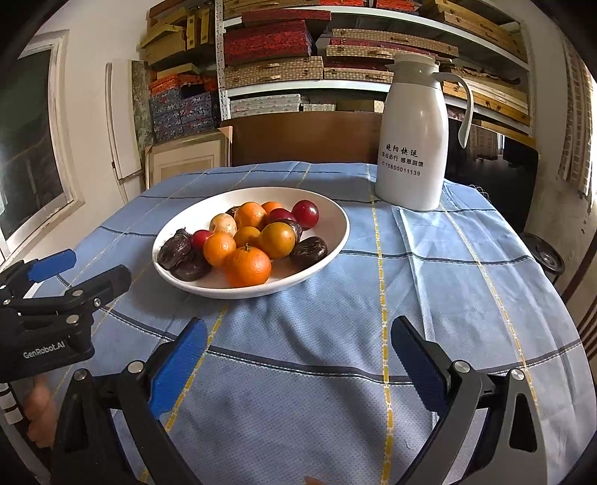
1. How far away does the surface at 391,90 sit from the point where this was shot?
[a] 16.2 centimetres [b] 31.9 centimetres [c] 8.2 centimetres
b
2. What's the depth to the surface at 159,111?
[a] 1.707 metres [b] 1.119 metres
b
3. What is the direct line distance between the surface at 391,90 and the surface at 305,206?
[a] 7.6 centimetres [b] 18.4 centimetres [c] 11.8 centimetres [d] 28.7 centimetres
d
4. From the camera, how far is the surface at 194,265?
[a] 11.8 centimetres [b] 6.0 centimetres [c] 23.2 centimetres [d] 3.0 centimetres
c
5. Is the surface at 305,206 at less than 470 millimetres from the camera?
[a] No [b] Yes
b
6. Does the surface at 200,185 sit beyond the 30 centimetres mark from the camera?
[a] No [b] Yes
b
